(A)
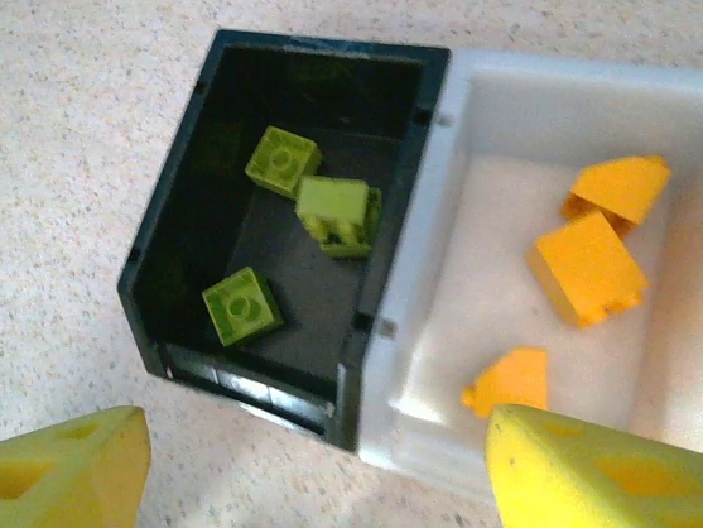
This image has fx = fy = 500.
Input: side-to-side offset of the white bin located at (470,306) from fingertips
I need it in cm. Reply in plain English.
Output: Looks like 8.1 cm right.
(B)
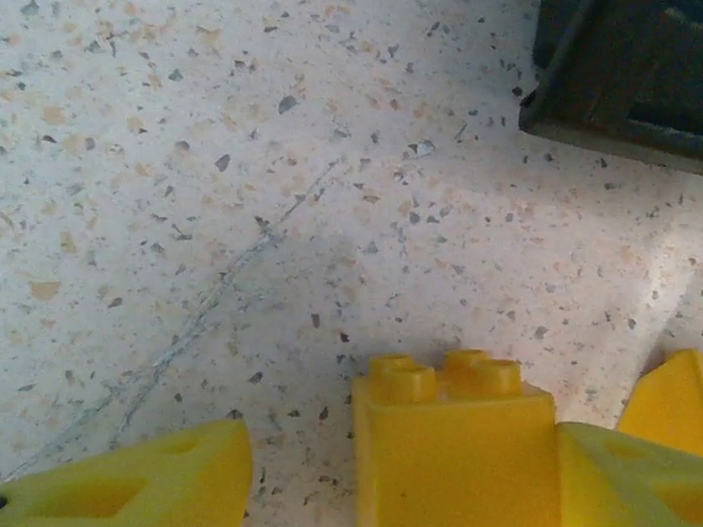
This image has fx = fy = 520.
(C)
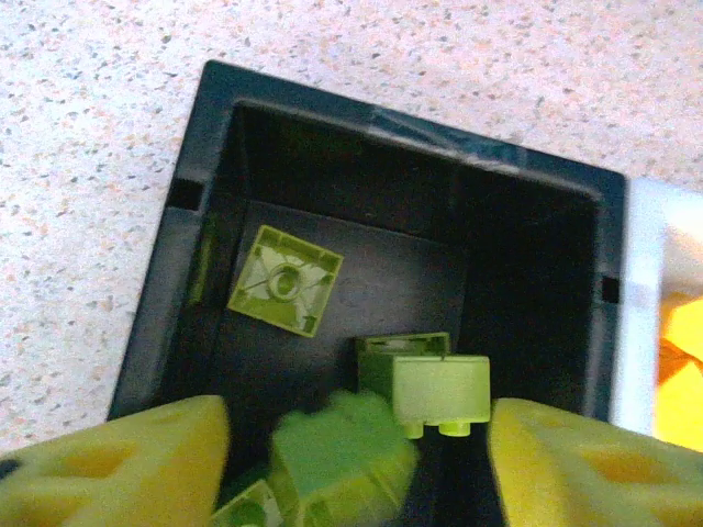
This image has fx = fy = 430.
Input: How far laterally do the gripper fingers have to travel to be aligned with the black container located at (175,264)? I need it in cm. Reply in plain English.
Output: About 4.0 cm left, I think.
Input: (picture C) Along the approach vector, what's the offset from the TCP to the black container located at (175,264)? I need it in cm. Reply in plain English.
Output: Estimated 1.5 cm.
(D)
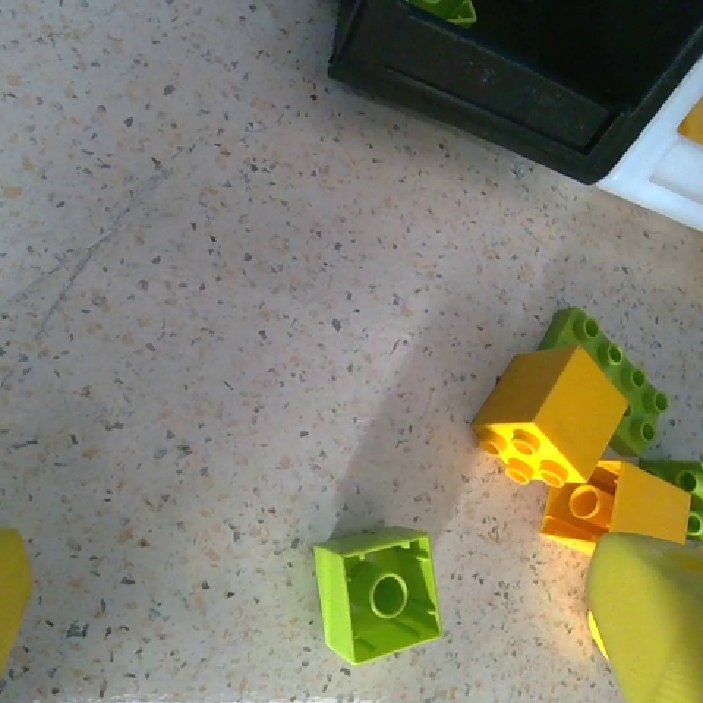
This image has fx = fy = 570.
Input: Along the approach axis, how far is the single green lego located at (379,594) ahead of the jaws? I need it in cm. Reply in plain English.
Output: 5.5 cm forward.
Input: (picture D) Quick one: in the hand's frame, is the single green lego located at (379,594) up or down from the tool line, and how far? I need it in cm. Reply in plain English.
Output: Offset is 7.3 cm down.
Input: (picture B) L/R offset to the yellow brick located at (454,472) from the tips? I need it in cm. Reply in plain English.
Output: My estimate is 0.9 cm right.
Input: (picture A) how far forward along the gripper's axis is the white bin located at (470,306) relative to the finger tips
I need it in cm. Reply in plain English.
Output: 14.6 cm in the pointing direction.
